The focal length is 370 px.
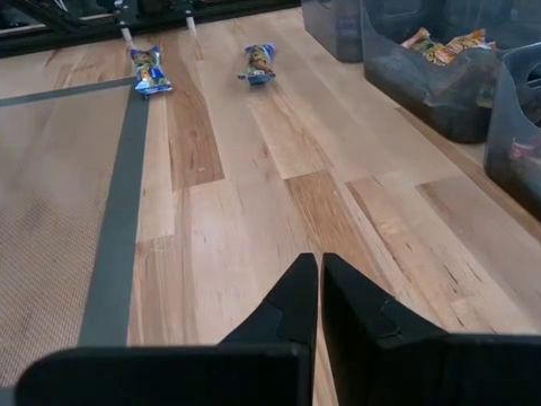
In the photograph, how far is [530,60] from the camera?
246mm

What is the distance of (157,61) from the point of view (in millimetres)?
488

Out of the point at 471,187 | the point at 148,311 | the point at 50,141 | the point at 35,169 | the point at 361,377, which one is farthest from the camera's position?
the point at 50,141

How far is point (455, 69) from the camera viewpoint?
10.84 inches

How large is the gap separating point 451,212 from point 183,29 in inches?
21.88

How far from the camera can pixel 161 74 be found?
452mm

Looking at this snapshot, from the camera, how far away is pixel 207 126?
1.219 feet

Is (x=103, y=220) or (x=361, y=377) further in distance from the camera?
(x=103, y=220)

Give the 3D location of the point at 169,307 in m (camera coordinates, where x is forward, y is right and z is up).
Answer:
(0.217, -0.059, -0.062)

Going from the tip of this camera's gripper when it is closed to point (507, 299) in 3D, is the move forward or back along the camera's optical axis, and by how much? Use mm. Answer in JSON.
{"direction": "forward", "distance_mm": 88}

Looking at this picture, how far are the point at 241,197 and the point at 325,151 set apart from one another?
8.9 centimetres

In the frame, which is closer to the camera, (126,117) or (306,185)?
(306,185)

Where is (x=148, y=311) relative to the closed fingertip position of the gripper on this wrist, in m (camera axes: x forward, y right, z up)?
(0.108, -0.086, -0.045)

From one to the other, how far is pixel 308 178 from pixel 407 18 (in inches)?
10.36

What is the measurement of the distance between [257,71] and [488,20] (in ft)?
0.845

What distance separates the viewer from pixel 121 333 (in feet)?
0.681

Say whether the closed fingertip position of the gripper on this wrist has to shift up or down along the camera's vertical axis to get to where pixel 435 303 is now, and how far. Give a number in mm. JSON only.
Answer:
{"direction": "down", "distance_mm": 37}

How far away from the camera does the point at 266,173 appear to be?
30.4 centimetres

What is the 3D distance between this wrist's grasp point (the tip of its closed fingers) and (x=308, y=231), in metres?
0.142

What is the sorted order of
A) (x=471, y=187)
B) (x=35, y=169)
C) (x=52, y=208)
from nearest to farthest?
(x=471, y=187), (x=52, y=208), (x=35, y=169)

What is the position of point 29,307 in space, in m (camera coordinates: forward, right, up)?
(0.228, -0.148, -0.064)

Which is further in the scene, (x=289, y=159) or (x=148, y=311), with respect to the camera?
(x=289, y=159)

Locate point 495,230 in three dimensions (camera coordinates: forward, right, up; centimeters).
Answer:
(23.3, 14.8, -1.8)

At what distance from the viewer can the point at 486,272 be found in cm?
21.1

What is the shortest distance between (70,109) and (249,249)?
0.322 m

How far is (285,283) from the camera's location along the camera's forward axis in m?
0.081

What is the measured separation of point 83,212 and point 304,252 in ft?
0.588
